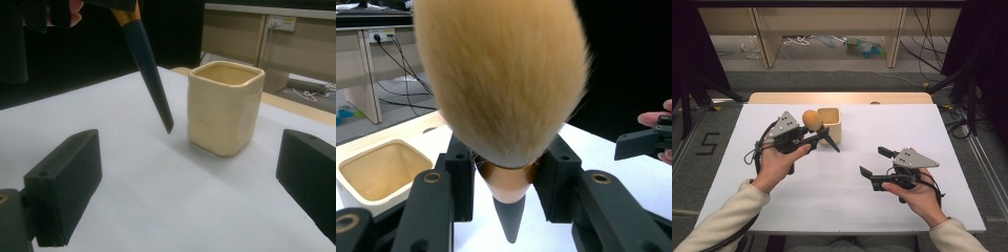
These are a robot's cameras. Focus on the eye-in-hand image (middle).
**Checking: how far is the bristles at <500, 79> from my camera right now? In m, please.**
0.053 m

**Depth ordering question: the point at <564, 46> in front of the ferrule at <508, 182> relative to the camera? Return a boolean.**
true

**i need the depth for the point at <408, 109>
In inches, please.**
70.0 in

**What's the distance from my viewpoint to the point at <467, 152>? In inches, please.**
3.2 in

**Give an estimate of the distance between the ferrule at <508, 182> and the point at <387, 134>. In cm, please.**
46.0 cm

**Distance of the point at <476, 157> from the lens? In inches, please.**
3.3 in

